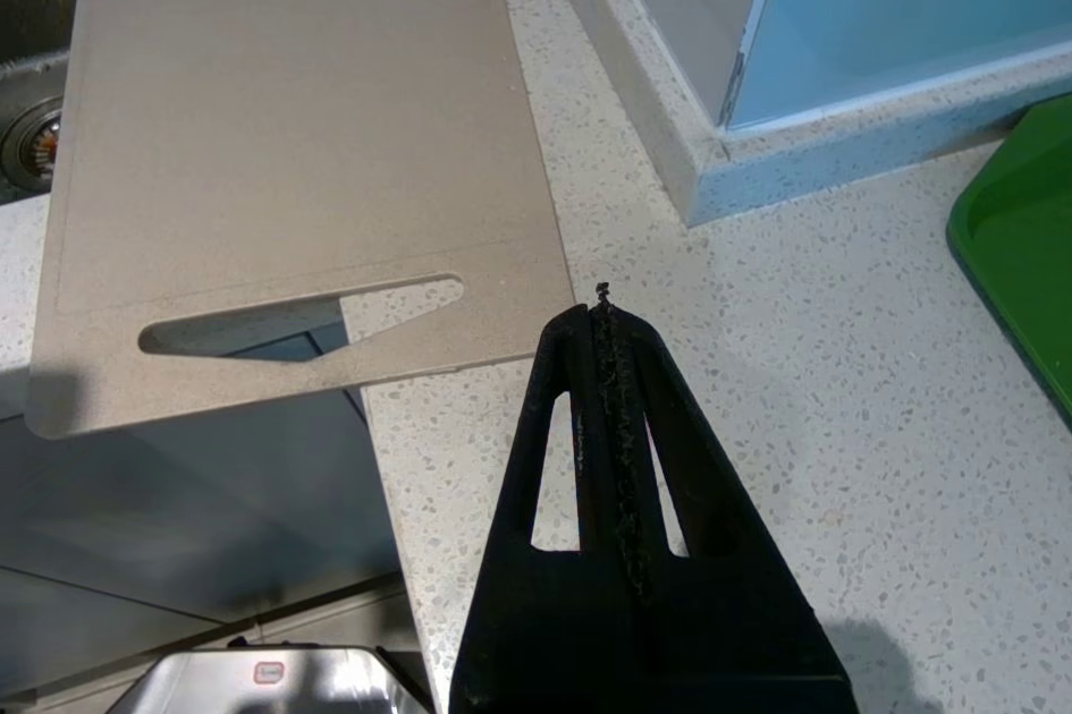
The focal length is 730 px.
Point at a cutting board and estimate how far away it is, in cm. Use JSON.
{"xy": [301, 156], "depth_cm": 37.1}
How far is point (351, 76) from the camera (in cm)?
39.0
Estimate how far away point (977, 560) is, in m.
0.279
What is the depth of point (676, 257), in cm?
34.0
